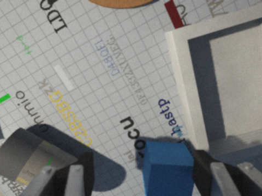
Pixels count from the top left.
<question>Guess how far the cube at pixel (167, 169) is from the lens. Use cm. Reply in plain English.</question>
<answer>The estimated depth of the cube at pixel (167, 169) from the camera is 12.8 cm.</answer>
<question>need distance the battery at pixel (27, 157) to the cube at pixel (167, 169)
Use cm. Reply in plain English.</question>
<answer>A string stretched from the battery at pixel (27, 157) to the cube at pixel (167, 169) would measure 9.2 cm.</answer>
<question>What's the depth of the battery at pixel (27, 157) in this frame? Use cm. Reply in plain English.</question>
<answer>The depth of the battery at pixel (27, 157) is 12.6 cm.</answer>
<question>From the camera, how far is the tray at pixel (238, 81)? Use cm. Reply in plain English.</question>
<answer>In this image, the depth of the tray at pixel (238, 81) is roughly 14.3 cm.</answer>
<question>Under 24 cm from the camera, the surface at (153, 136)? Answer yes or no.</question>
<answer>yes</answer>
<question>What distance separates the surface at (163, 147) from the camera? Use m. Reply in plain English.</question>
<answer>The z-distance from the camera to the surface at (163, 147) is 0.149 m.</answer>
